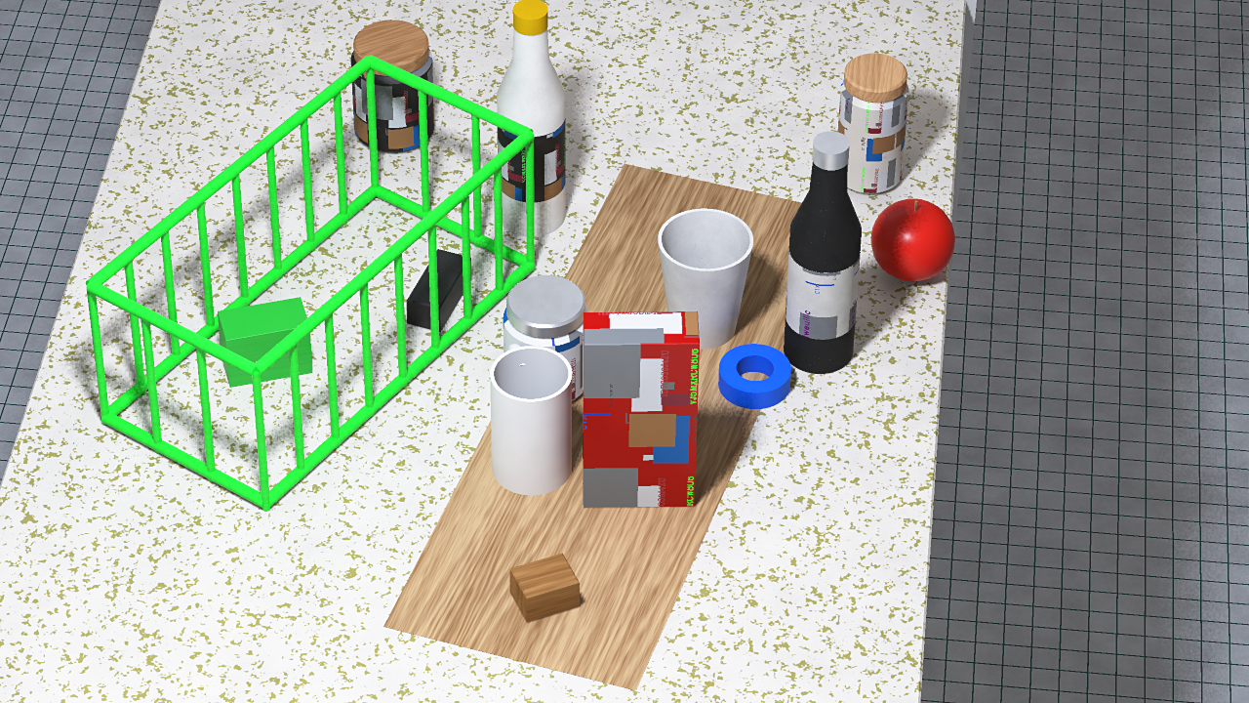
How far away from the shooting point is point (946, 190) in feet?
10.994

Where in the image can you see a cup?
(705,269)

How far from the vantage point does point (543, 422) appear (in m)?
3.003

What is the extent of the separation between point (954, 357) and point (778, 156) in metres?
1.114

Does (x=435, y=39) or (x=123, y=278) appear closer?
(x=123, y=278)

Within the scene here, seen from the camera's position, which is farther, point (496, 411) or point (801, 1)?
point (801, 1)

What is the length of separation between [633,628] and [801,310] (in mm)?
343

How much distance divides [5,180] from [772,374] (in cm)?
180.2

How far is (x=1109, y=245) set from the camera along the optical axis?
460.8 centimetres

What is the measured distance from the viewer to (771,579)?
2989 millimetres

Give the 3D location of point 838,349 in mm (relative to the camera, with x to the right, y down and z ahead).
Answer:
(183, -2, 3155)

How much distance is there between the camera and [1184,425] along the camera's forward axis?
437.0cm

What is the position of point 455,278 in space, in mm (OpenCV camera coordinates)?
(-147, -63, 3211)

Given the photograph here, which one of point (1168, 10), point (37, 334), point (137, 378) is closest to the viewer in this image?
point (137, 378)

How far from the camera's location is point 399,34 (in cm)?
334.1

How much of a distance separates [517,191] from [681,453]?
1.214ft

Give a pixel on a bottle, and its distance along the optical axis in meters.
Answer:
[538, 111], 3.204 meters

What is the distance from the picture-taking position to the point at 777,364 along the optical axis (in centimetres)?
314.9

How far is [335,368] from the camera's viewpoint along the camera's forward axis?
9.961 ft
